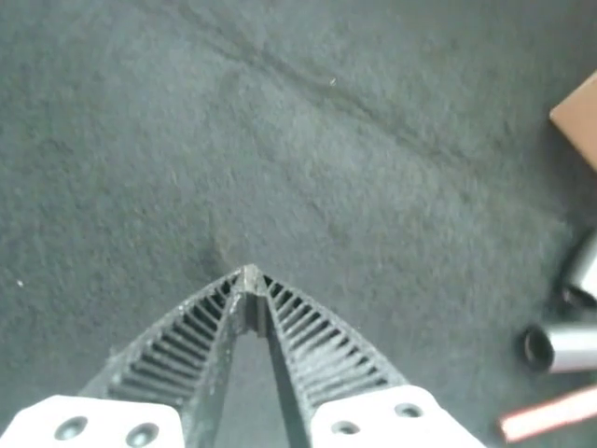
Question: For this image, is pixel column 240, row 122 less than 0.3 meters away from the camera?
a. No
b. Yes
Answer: b

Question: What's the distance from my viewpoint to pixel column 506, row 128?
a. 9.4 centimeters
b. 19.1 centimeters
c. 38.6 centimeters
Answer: b

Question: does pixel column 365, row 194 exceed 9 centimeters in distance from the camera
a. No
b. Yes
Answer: b

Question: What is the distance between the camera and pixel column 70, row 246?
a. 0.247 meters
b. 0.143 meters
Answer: b

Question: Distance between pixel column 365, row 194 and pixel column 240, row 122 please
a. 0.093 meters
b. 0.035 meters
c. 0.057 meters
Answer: c

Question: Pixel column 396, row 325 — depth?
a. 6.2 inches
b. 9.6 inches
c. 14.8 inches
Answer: a

